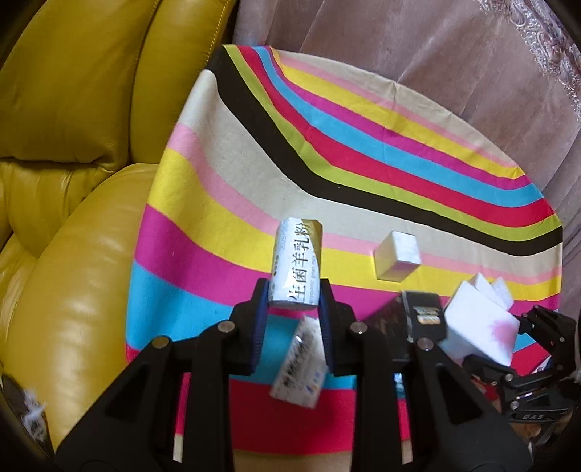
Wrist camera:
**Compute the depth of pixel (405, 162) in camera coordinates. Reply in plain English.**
Looks like 401 millimeters.

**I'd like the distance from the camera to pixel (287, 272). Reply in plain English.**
It's roughly 111 millimeters from the lens.

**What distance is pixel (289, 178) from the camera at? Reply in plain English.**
It's about 280 millimeters away.

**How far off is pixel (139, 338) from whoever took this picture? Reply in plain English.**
It's roughly 116 millimeters from the lens.

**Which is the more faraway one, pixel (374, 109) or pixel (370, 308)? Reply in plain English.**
Pixel (374, 109), by depth.

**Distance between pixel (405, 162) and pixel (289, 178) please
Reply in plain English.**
Close to 270 millimeters.

